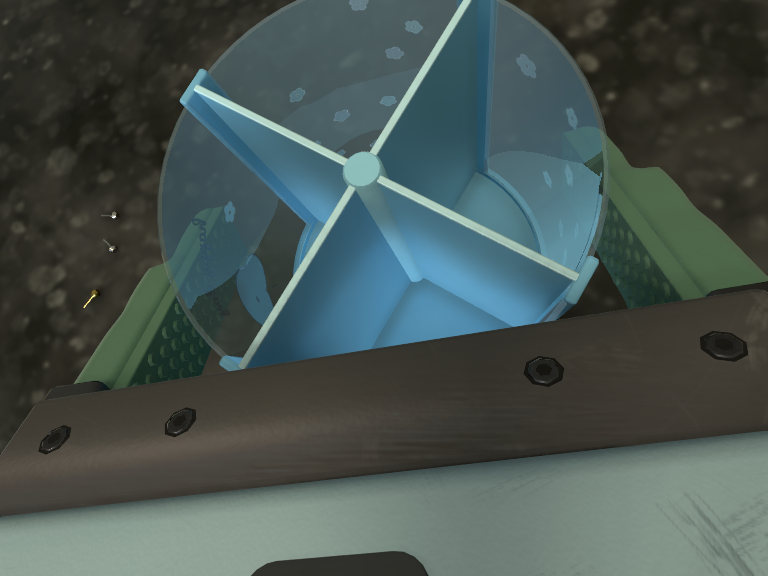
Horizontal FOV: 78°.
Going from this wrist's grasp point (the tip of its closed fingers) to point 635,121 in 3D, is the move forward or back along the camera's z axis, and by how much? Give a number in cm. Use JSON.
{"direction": "forward", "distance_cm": 6.0}

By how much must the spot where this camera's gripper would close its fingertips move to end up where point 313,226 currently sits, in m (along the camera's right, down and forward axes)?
(-0.033, 0.001, 0.057)

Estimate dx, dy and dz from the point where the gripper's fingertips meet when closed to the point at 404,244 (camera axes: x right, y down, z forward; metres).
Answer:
(0.004, 0.015, -0.004)

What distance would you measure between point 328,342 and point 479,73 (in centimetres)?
9.0

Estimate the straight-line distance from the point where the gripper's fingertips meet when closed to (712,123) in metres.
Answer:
0.155

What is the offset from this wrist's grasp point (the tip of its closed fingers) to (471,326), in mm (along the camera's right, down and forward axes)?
(33, 44, 37)

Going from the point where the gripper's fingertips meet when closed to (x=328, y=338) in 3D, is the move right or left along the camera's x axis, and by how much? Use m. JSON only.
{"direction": "left", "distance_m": 0.018}

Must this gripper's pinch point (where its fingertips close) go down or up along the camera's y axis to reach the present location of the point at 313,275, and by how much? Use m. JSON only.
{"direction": "down", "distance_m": 0.026}

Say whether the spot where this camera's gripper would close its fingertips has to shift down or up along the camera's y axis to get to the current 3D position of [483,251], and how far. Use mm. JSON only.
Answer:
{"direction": "down", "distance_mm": 20}

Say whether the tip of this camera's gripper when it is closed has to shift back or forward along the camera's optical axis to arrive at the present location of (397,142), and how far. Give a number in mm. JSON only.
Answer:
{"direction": "back", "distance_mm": 39}

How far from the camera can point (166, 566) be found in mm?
51

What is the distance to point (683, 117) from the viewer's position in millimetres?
206

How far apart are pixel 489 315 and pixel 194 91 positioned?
0.127 metres

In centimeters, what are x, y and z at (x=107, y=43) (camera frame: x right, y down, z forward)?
(-16.2, -14.4, 27.7)

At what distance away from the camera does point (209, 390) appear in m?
0.071

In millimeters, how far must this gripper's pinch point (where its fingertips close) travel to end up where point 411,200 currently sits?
49

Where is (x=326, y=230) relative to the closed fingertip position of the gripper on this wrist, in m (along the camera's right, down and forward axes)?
(-0.015, 0.016, -0.047)

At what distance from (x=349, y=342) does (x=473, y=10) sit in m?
0.103

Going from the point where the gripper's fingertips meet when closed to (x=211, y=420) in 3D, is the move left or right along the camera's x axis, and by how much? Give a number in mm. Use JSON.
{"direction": "left", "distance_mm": 26}

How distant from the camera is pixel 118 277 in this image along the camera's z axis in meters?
0.243
